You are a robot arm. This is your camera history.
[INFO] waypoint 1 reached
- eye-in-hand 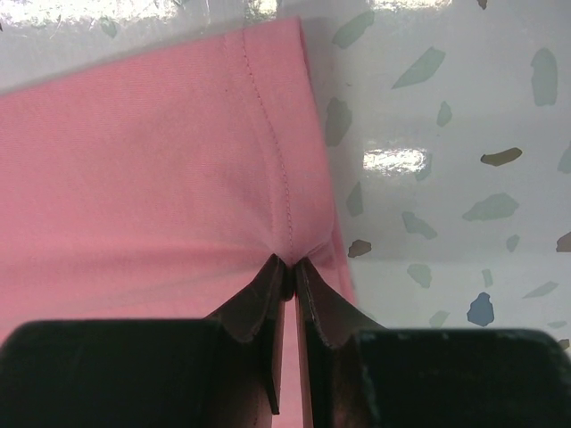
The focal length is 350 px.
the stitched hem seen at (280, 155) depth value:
5 inches
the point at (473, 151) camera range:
5 inches
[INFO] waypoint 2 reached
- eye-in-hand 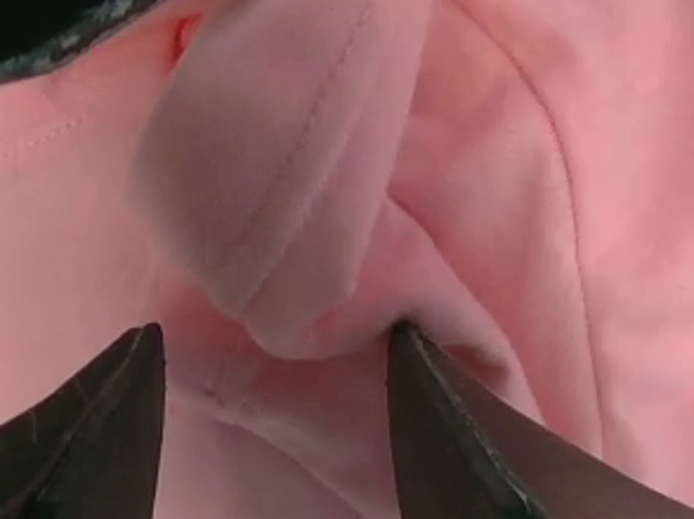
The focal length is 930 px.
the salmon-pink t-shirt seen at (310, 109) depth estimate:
5 inches
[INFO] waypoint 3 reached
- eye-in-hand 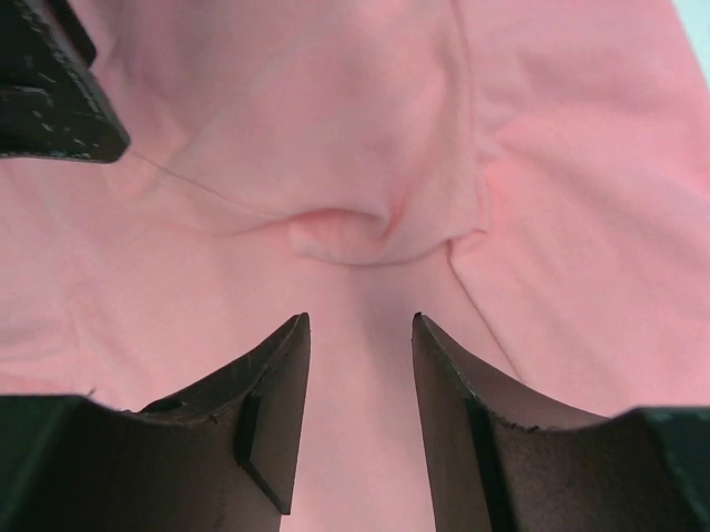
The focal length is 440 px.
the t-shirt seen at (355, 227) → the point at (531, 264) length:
3 inches
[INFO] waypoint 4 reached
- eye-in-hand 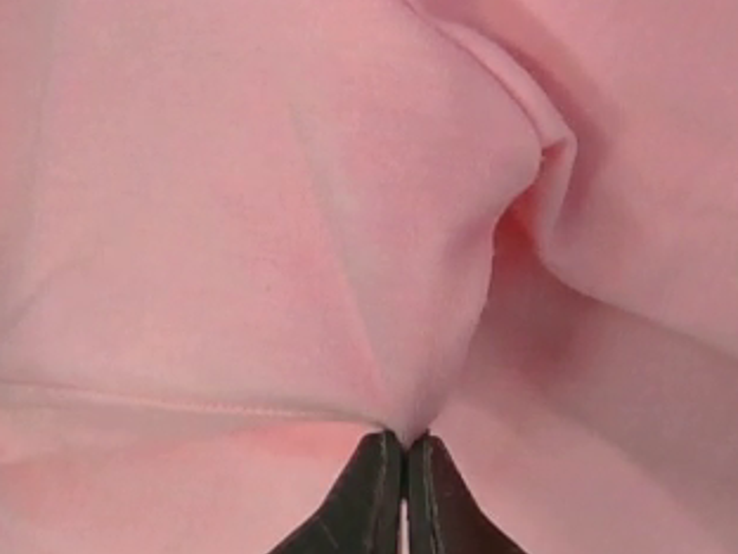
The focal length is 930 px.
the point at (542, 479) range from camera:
7 inches
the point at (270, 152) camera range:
7 inches
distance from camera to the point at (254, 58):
7 inches
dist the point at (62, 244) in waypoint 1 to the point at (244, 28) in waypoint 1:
5 inches
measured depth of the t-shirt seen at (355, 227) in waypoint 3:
8 inches
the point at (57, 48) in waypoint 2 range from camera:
3 inches
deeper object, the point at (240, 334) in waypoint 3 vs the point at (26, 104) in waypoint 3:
The point at (240, 334) in waypoint 3
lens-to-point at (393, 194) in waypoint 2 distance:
6 inches
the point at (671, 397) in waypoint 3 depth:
8 inches
